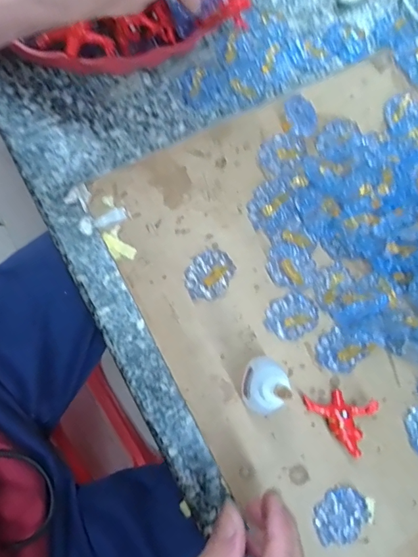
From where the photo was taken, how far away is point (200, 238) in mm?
319

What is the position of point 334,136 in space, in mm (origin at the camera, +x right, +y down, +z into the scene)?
(99, -112, 338)

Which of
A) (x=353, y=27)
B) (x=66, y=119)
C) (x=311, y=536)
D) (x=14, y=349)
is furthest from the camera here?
(x=14, y=349)

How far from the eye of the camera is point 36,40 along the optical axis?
0.927 ft

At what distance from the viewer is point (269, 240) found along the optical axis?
32.3 centimetres

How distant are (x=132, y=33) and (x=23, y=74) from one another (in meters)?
0.094

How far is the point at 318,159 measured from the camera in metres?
0.331

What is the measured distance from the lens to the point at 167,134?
337 mm

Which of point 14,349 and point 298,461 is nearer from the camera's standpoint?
point 298,461

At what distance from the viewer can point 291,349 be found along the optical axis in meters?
0.312

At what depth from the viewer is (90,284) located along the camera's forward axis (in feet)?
1.018

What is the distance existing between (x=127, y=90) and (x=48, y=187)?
101 millimetres

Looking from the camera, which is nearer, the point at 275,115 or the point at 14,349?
the point at 275,115

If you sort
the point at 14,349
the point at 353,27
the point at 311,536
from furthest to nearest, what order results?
the point at 14,349 → the point at 353,27 → the point at 311,536

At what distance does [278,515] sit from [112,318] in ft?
0.541

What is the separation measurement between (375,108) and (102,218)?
9.41 inches

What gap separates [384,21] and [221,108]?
0.171 metres

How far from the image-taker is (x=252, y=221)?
0.322 meters

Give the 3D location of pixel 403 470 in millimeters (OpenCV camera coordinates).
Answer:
(136, 134, 299)

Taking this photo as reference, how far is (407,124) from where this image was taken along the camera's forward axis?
33.9cm

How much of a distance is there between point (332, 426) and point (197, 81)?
10.91 inches

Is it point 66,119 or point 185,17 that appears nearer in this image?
point 185,17

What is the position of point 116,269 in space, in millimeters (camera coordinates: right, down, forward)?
(-67, -6, 315)
